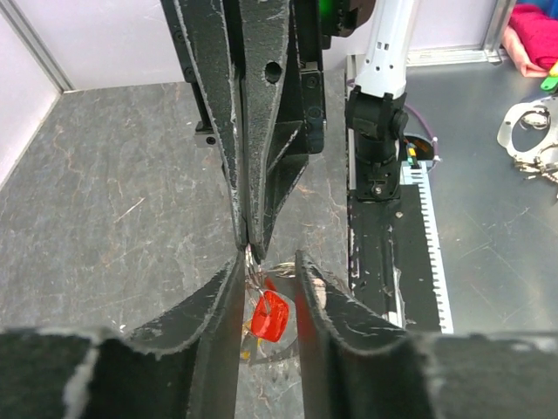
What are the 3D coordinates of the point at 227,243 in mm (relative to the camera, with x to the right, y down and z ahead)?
(-83, 56, 609)

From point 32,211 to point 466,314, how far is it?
76.3 centimetres

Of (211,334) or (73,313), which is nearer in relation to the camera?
(211,334)

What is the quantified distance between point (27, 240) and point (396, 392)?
789 millimetres

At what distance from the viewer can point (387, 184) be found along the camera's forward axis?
613mm

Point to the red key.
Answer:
(270, 315)

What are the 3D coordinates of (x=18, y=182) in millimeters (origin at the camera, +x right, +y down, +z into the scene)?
(-539, -55, 764)

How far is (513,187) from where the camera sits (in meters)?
0.59

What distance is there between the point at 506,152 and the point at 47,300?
0.79 metres

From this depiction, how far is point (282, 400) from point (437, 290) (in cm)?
25.1

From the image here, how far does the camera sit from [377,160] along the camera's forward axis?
626mm

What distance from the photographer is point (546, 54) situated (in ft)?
2.34

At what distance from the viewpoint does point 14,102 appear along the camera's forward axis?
828mm

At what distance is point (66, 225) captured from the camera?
0.68 meters

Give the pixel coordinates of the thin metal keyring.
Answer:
[250, 263]

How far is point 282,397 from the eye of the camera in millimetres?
468

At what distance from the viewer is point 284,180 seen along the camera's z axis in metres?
0.20

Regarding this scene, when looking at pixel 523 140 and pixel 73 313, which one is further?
pixel 523 140

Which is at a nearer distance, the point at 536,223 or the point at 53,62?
the point at 536,223
